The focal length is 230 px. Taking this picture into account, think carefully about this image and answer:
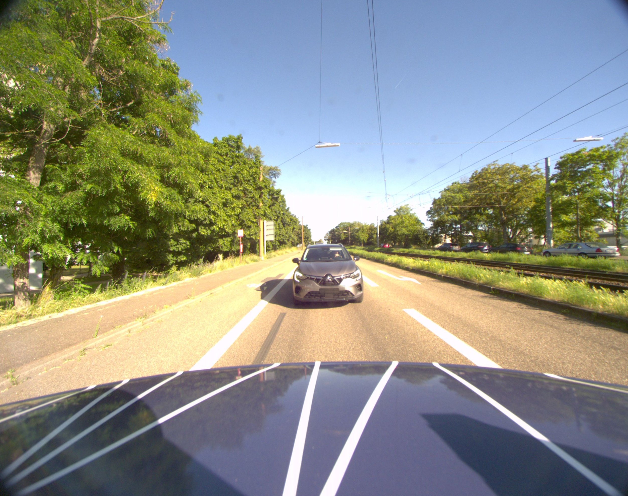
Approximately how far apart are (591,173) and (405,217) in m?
45.0

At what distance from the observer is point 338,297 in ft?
16.3

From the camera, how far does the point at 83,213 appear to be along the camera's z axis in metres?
6.47

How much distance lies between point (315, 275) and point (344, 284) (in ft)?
2.35

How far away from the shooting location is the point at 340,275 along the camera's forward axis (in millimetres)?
5397

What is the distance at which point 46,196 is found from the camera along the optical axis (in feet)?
20.7

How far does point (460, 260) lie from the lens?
1921cm

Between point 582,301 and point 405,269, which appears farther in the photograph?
point 405,269

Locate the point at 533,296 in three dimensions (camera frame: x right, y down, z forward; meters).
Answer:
(5.32, 1.18, 5.44)

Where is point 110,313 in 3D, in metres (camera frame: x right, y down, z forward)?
(-5.31, 1.71, 6.11)

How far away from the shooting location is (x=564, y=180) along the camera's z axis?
23.3 metres

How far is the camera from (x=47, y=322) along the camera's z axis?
5565 millimetres

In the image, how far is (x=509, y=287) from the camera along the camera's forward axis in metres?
6.36

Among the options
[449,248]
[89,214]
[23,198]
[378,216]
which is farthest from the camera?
[378,216]

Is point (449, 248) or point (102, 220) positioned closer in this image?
point (102, 220)

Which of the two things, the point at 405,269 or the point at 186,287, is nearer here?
the point at 186,287

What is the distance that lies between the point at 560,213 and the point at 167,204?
130 feet

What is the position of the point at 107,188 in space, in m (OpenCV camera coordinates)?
(-4.96, -1.43, 5.62)

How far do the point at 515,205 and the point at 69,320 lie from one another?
46589 mm

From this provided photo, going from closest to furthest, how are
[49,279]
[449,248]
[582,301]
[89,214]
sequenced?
[582,301] < [89,214] < [49,279] < [449,248]

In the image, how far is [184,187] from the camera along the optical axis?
23.1 feet

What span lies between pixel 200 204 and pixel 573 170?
3630 cm

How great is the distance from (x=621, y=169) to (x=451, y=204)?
77.3ft
